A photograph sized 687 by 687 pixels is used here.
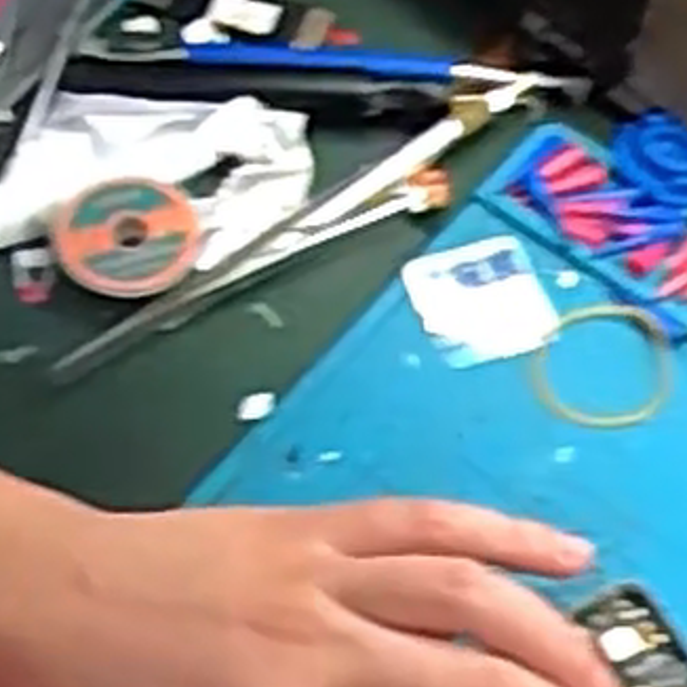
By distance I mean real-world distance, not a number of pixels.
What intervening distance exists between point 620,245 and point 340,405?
103 millimetres

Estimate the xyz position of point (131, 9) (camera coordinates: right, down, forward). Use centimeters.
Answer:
(-7.2, -11.3, 54.5)

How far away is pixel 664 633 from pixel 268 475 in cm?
11.9

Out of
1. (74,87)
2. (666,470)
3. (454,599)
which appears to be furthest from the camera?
(74,87)

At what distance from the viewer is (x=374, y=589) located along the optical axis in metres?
0.38

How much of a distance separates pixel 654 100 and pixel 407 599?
0.22 meters

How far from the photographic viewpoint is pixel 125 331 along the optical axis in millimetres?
476

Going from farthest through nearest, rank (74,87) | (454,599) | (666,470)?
(74,87), (666,470), (454,599)

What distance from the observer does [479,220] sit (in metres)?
0.50

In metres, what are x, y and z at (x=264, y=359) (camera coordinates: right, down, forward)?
(-0.024, 0.005, 0.484)

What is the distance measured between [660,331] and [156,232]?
0.16 meters

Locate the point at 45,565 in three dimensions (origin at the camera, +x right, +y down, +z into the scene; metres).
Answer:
(-0.074, 0.055, 0.391)

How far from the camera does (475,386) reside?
0.47m

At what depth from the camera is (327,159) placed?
0.52 m

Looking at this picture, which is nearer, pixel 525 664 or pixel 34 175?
pixel 525 664

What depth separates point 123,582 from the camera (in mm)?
390

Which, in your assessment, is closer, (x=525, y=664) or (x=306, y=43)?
(x=525, y=664)

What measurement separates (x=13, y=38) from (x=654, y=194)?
221 mm

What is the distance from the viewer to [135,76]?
0.52 m

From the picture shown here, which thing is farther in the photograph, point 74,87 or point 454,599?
point 74,87

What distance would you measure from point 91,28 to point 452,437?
0.19 metres

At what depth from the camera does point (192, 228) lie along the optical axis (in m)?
0.49

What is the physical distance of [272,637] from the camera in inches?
14.83
